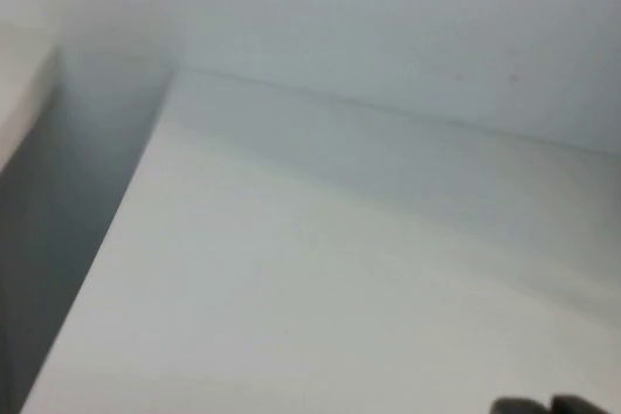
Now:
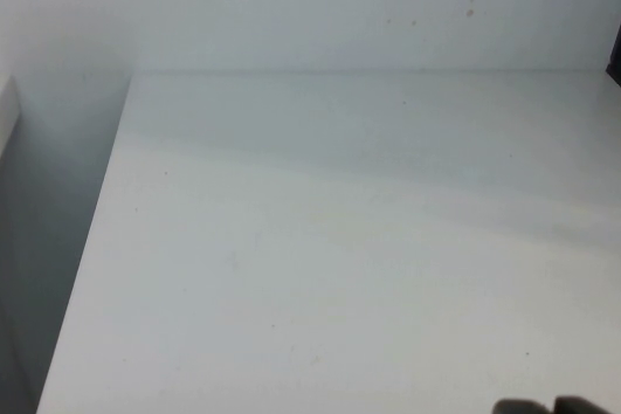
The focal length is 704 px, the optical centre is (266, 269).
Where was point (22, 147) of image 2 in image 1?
[54, 118]
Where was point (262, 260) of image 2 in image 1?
[281, 271]
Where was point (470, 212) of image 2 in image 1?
[489, 267]
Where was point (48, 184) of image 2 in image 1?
[71, 159]
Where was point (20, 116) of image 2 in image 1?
[57, 88]
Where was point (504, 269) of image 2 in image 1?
[515, 328]
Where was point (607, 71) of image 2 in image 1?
out of view
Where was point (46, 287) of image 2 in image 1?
[44, 260]
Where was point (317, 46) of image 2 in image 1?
[364, 80]
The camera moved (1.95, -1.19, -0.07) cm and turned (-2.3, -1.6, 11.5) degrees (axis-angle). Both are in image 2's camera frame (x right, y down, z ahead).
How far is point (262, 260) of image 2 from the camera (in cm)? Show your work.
In image 1: (281, 271)
Lens distortion: small
Without the rotation = (281, 271) rotated by (2.3, 1.6, -11.5) degrees = (298, 238)
Disparity in x = 298 - 262 = 36 px
Pixels from centre = 298 - 266 = 32 px
Depth = (focal length * move right - pixels from centre * move ahead) / disparity = (704 * 1.95 - 32 * (-0.07)) / 36 = (1372.8 - (-2.24)) / 36 = 1375.04 / 36 = 38.2 cm
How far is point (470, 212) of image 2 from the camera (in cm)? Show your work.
In image 1: (489, 267)
Lens distortion: small
Without the rotation = (489, 267) rotated by (2.3, 1.6, -11.5) degrees = (503, 192)
Disparity in x = 503 - 470 = 33 px
Pixels from centre = 503 - 266 = 237 px
Depth = (focal length * move right - pixels from centre * move ahead) / disparity = (704 * 1.95 - 237 * (-0.07)) / 33 = (1372.8 - (-16.59)) / 33 = 1389.39 / 33 = 42.1 cm
